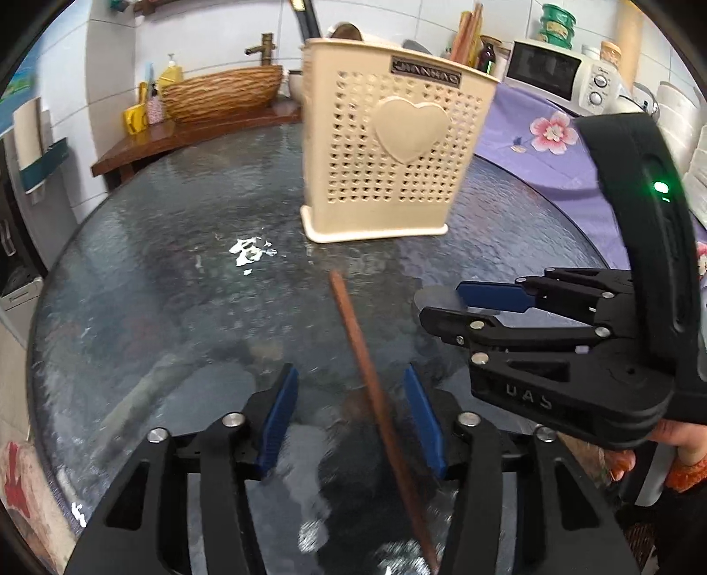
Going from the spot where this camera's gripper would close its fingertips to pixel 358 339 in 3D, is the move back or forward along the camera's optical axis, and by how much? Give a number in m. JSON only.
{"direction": "forward", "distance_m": 0.030}

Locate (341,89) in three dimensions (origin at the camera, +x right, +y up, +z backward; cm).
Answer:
(-0.7, 12.5, -12.7)

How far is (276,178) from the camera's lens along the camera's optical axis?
0.30 meters

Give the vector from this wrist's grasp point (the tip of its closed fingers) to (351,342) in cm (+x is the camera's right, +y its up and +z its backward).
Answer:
(-0.1, 0.8, -3.0)

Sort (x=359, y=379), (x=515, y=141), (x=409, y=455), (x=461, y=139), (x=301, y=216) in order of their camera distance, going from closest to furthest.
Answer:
(x=409, y=455) → (x=359, y=379) → (x=461, y=139) → (x=301, y=216) → (x=515, y=141)

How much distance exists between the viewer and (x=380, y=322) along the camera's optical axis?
0.570 feet

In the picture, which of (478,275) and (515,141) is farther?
(515,141)

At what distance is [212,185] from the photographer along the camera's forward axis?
0.29m

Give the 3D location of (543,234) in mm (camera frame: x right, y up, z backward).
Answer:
(259, 87, -296)

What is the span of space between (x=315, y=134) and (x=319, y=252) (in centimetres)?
9.3

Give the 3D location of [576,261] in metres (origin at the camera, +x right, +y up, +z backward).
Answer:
(0.298, 0.049, -0.267)

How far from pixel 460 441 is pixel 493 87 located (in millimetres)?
222

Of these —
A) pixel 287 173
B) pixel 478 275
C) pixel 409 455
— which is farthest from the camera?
pixel 287 173

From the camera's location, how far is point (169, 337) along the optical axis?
0.15 metres

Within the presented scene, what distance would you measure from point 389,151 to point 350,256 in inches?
3.42

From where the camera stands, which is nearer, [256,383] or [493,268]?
[256,383]

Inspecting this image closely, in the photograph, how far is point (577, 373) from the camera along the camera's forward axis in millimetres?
65

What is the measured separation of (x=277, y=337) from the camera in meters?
0.16

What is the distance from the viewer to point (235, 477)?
0.05m

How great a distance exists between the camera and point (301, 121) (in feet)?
1.92

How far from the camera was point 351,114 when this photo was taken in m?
0.14

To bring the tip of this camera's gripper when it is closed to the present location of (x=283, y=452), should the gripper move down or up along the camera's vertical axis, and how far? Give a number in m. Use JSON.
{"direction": "down", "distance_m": 0.041}

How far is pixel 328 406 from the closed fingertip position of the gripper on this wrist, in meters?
0.03

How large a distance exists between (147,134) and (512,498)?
103.4 cm

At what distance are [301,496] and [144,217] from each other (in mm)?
318

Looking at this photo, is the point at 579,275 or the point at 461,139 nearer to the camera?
the point at 579,275

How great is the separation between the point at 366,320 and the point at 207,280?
0.397 feet
